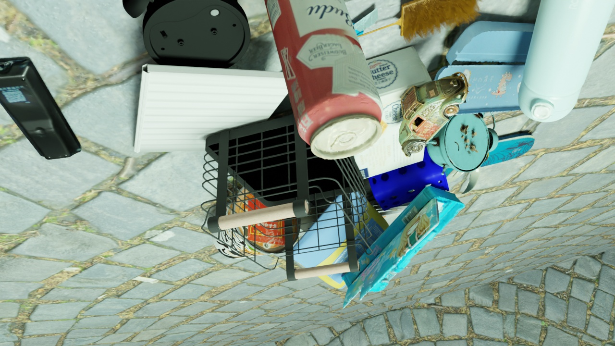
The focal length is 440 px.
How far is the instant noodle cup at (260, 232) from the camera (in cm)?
74.1
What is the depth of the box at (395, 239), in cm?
70.2
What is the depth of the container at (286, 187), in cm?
56.8
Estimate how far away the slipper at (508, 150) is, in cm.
80.7
